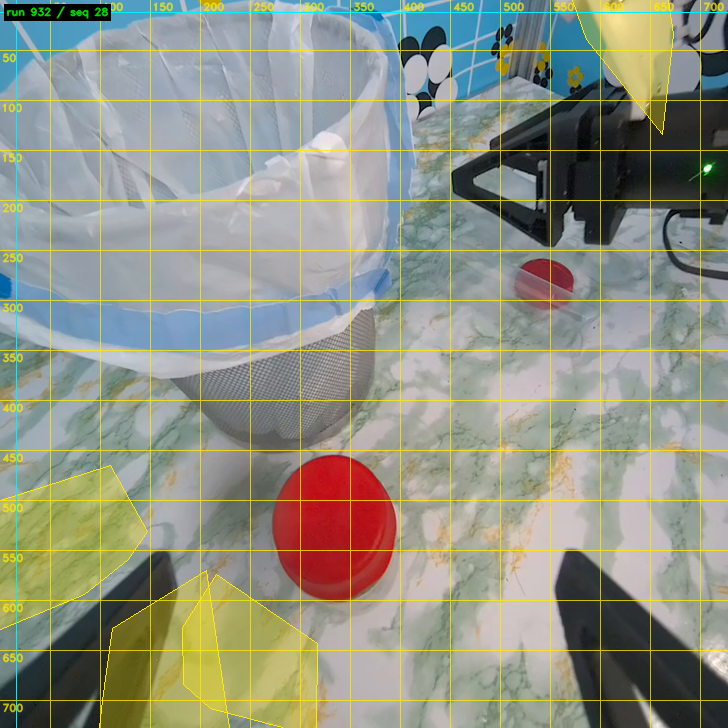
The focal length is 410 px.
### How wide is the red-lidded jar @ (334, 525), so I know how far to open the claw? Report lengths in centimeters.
6.8 centimeters.

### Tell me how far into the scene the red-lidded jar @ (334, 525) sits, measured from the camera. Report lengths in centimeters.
22.8 centimeters.

